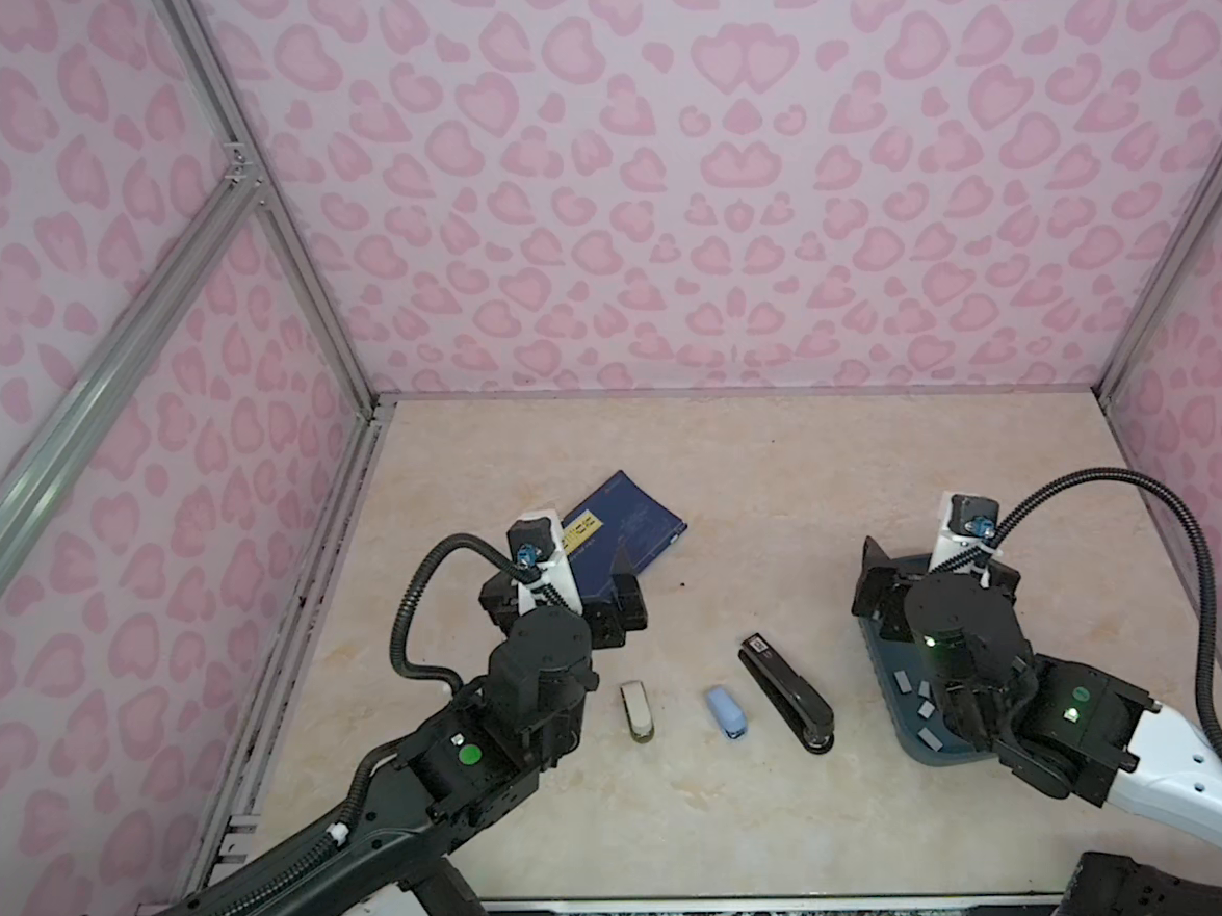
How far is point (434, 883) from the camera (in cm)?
66.6
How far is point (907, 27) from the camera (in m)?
0.867
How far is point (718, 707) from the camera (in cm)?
88.9
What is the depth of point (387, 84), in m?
0.901
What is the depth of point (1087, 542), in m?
1.058
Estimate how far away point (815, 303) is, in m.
1.142
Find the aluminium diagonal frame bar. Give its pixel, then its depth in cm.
(82, 419), 67.3 cm
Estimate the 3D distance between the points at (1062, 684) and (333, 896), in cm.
49.6
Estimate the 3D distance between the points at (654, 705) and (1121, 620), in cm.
59.5
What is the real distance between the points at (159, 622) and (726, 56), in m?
0.876
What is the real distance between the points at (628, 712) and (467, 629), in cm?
24.7
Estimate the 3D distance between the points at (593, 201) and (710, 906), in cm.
83.8
